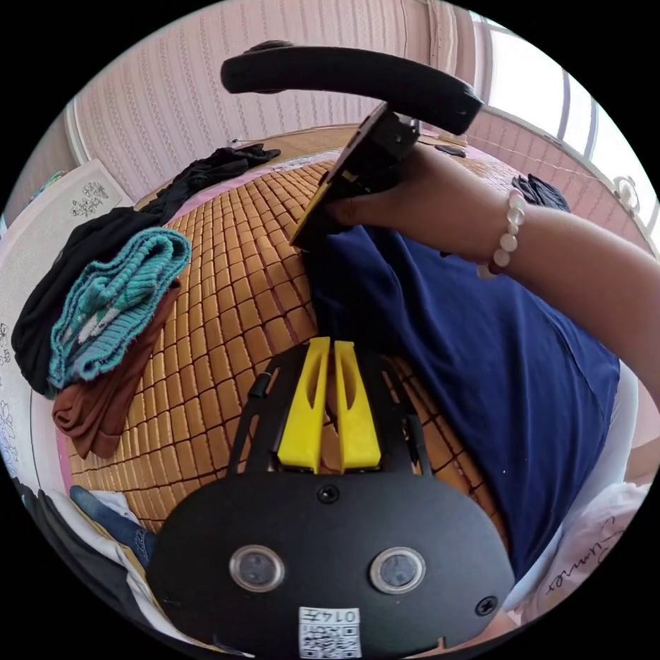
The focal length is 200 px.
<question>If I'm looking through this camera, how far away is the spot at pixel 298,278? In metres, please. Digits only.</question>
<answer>0.260</answer>
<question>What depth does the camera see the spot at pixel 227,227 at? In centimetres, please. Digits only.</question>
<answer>36.0</answer>
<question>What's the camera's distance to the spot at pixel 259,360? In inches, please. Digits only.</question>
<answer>8.2</answer>
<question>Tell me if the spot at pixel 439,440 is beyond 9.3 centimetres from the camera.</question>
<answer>yes</answer>
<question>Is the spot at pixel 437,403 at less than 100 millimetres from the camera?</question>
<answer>no</answer>
